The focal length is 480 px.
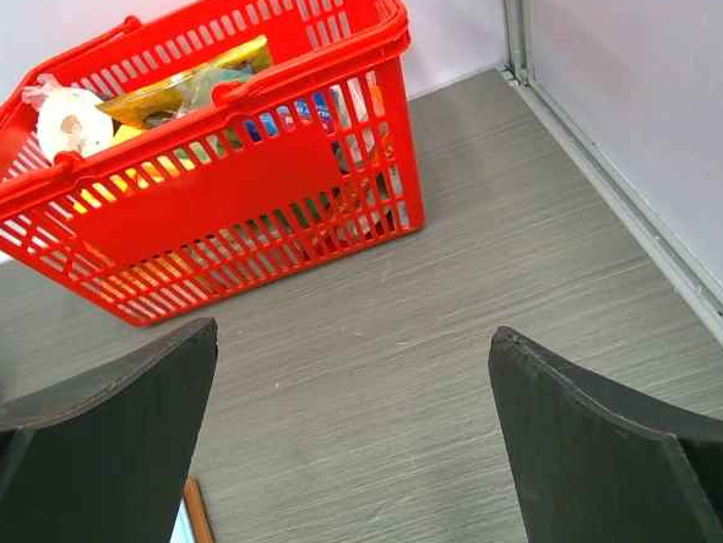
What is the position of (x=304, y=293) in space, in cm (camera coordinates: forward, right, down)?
(54.0, -6.4, 2.5)

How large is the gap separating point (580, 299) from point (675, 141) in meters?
0.154

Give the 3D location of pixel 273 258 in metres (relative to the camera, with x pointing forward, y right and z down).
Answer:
(0.532, -0.097, -0.015)

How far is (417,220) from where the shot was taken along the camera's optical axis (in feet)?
1.723

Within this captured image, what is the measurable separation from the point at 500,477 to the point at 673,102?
1.082 feet

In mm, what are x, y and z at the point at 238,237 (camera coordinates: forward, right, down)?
(491, -126, -35)

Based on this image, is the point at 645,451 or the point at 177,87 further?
the point at 177,87

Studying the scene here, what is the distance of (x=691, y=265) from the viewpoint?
1.358 ft

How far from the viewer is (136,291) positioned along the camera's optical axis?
20.75 inches

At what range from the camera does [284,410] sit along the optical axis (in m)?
0.453

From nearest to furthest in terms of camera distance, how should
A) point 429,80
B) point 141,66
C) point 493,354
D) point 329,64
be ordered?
point 493,354, point 329,64, point 141,66, point 429,80

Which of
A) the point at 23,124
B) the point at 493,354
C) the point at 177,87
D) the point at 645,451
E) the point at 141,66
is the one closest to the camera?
the point at 645,451

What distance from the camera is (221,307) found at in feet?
1.871

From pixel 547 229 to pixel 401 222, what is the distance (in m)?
0.151

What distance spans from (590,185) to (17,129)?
0.632m

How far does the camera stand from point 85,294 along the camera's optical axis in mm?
516

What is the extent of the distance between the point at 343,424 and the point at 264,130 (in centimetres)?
26.3

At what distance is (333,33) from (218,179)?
312mm

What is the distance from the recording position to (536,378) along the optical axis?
110mm

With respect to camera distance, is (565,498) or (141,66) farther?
(141,66)

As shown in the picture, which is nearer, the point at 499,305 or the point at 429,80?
the point at 499,305

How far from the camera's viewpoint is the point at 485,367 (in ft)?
1.368

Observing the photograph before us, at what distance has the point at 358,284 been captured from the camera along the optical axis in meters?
0.523
